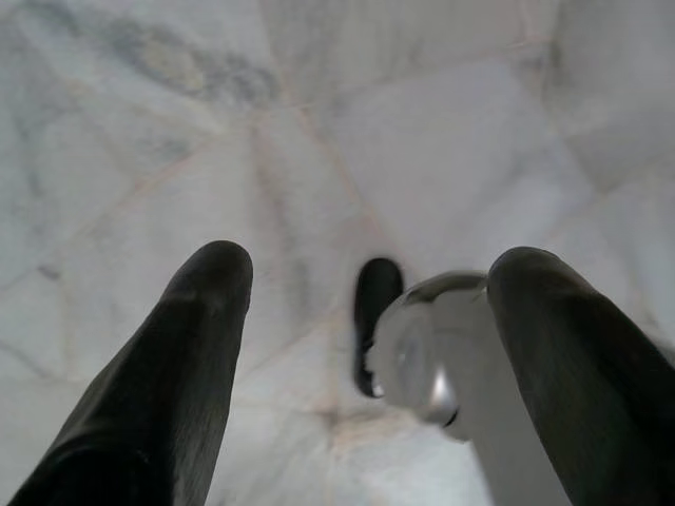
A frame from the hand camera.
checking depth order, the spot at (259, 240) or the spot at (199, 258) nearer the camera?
spot at (199, 258)

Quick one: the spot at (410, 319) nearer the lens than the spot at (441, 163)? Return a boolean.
True

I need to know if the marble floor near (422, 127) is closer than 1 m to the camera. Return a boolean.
True

